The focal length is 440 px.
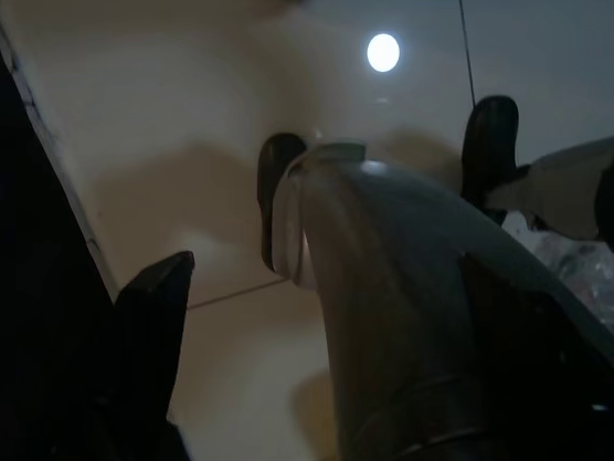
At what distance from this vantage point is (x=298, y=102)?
1.849 feet

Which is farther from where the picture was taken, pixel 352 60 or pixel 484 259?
pixel 352 60

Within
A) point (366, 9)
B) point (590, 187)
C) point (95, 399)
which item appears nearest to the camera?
point (95, 399)

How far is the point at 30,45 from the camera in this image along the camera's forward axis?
1.640 feet

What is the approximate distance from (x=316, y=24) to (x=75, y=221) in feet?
1.279

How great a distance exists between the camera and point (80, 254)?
569mm

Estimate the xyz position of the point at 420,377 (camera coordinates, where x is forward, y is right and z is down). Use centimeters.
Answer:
(10.0, 2.5, 3.3)

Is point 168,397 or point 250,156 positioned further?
point 250,156

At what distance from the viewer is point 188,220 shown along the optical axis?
0.592 metres

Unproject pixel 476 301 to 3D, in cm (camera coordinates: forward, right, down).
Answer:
(9.8, 3.7, 1.6)

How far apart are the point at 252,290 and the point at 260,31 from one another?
1.107 feet

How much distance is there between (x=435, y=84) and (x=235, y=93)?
259 mm

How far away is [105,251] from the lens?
0.589m

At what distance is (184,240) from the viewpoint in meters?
0.595

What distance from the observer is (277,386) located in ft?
2.239

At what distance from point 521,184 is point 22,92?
22.94 inches

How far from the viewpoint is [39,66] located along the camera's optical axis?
50.7cm

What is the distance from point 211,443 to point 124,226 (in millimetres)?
366

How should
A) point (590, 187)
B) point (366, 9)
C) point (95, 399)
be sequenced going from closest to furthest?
point (95, 399) < point (590, 187) < point (366, 9)

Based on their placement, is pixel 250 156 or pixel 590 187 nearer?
pixel 590 187

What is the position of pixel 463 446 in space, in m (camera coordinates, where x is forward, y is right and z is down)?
(0.084, 0.030, 0.041)

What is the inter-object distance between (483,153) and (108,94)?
1.577 ft

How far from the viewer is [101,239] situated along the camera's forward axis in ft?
1.914
